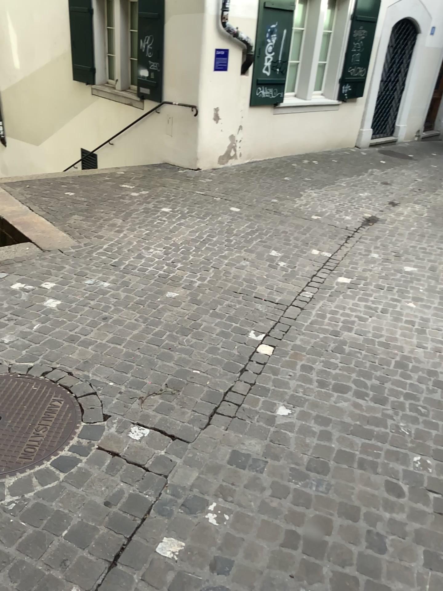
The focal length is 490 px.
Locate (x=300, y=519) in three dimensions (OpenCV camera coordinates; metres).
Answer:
(0.30, 0.88, 1.88)

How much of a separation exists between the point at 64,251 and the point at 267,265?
5.93ft

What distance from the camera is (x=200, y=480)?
2.04 meters

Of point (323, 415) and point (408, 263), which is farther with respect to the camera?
point (408, 263)

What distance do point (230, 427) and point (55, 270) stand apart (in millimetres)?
2214

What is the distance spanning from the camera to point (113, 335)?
3.06 m

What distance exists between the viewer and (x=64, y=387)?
2.51 metres

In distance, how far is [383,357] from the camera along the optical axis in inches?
122

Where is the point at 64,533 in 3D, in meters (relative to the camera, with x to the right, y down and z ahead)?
(-0.55, 0.86, 1.72)

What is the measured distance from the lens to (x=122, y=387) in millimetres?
2572

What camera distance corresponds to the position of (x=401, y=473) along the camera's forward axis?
216cm

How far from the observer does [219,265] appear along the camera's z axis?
170 inches

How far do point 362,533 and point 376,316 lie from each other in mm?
2052

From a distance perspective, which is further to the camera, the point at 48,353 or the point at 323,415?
the point at 48,353

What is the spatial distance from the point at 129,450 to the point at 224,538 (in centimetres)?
59

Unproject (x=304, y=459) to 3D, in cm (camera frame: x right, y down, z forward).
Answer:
(38, 77, 220)

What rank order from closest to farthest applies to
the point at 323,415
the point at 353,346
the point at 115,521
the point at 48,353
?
the point at 115,521 < the point at 323,415 < the point at 48,353 < the point at 353,346

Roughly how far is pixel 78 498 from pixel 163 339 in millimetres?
1319

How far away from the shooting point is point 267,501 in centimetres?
196

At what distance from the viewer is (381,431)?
242cm

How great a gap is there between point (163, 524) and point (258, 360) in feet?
4.39

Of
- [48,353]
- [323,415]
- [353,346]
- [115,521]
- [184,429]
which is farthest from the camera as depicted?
[353,346]

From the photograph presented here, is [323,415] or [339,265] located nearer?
[323,415]
